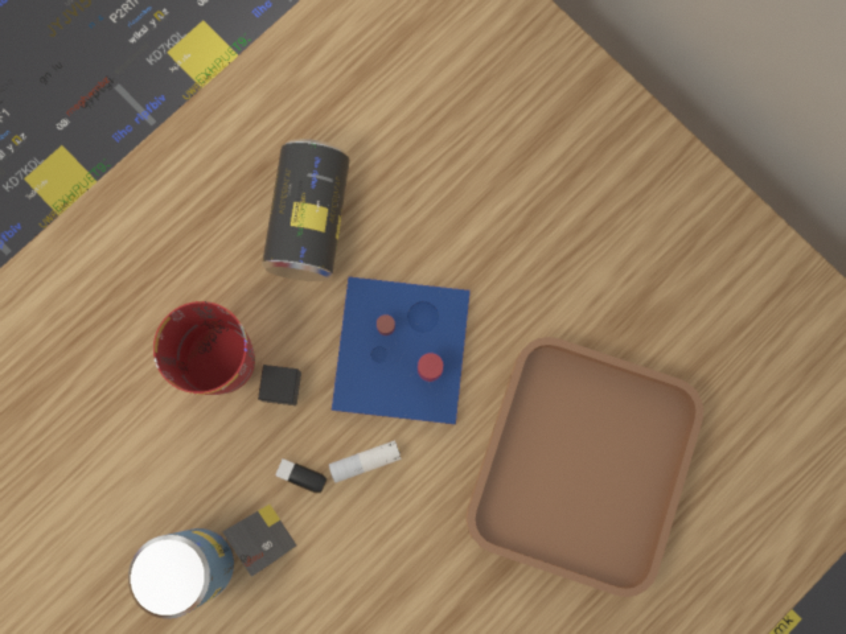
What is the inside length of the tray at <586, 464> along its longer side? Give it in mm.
about 191 mm

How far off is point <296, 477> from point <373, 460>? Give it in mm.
about 72 mm

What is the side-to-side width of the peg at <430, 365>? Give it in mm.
about 23 mm

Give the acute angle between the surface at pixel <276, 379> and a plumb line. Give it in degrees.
about 90 degrees

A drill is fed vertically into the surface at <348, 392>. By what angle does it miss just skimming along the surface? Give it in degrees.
about 90 degrees

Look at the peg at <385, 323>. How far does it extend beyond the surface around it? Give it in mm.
about 20 mm

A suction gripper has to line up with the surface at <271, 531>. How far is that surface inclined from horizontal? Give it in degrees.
about 57 degrees

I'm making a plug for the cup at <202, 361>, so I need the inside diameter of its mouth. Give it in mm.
about 77 mm

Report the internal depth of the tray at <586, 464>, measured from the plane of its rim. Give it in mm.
about 19 mm

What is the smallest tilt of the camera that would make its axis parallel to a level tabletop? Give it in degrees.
about 81 degrees

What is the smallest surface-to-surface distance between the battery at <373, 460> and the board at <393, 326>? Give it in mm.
about 22 mm

